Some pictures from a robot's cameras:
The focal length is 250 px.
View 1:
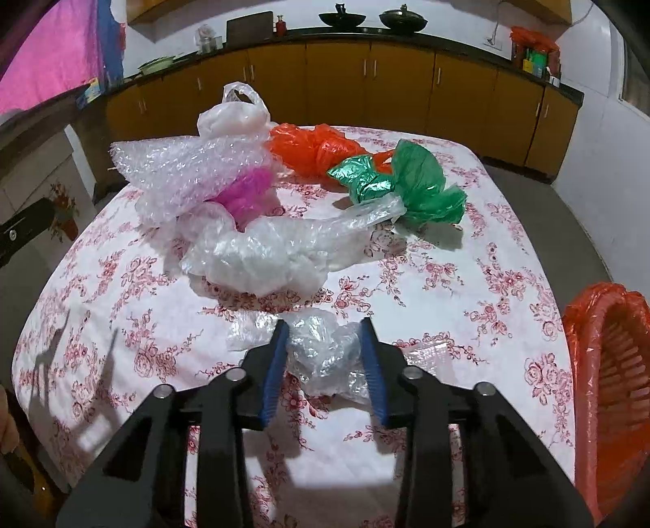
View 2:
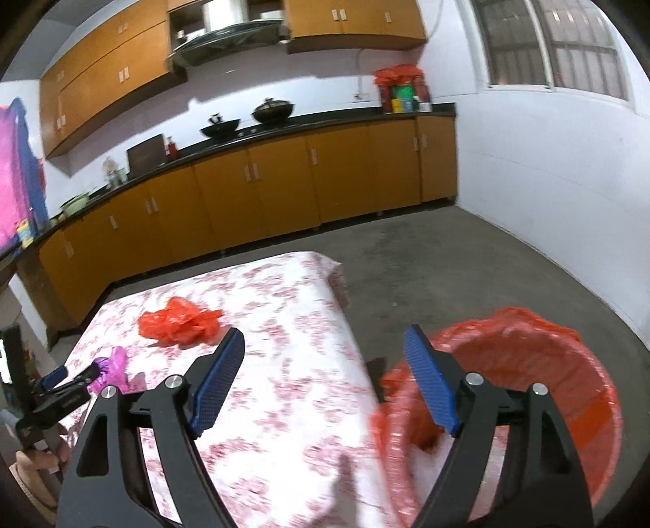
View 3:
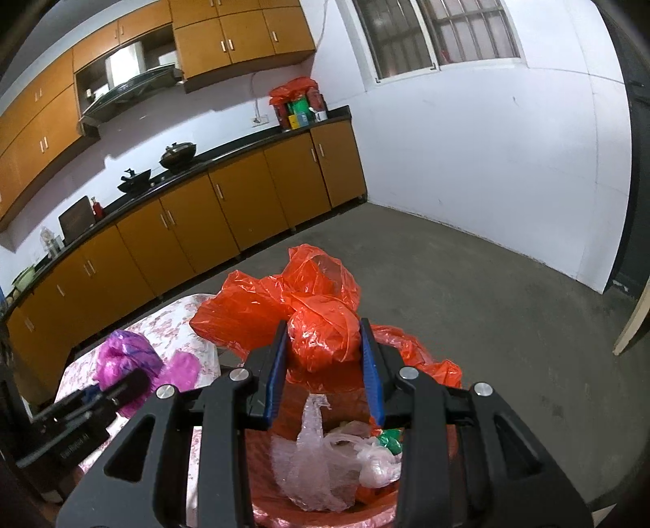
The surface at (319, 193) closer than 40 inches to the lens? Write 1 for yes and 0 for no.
0
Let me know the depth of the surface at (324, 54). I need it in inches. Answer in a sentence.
Looking through the camera, the surface at (324, 54) is about 60.7 inches away.
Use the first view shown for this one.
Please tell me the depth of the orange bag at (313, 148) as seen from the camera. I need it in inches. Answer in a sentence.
The z-distance from the camera to the orange bag at (313, 148) is 8.9 inches.
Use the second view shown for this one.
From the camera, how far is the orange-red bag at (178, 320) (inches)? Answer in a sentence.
The camera sees the orange-red bag at (178, 320) at a depth of 11.5 inches.
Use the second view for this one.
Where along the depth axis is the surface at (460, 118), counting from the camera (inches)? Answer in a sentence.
Looking through the camera, the surface at (460, 118) is about 57.4 inches away.
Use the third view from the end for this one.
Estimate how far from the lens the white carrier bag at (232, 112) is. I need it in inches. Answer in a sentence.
Along the camera's viewing axis, the white carrier bag at (232, 112) is 7.2 inches out.
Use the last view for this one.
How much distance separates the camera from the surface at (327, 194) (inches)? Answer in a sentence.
The camera is separated from the surface at (327, 194) by 76.4 inches.
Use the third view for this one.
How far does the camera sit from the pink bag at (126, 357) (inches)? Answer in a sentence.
The distance between the lens and the pink bag at (126, 357) is 5.1 inches.
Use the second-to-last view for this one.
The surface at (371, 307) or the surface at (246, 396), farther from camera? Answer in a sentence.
Out of the surface at (371, 307) and the surface at (246, 396), the one further from the camera is the surface at (371, 307).
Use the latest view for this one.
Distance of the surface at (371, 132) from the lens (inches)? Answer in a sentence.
The estimated depth of the surface at (371, 132) from the camera is 65.6 inches.
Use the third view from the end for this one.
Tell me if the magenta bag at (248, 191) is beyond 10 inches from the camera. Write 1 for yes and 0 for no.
0
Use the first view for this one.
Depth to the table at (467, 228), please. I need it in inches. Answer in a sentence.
Relative to the camera, the table at (467, 228) sits at a depth of 7.8 inches.
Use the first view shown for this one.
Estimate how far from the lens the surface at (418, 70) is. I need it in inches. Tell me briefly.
The surface at (418, 70) is at a depth of 41.4 inches.
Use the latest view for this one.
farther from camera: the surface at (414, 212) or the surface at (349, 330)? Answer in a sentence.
Measured from the camera, the farther of the surface at (414, 212) and the surface at (349, 330) is the surface at (414, 212).
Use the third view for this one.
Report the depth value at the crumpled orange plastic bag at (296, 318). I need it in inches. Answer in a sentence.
The camera depth at the crumpled orange plastic bag at (296, 318) is 4.4 inches.
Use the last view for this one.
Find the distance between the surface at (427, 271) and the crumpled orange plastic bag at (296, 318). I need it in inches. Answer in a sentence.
The straight-line distance between the surface at (427, 271) and the crumpled orange plastic bag at (296, 318) is 46.3 inches.
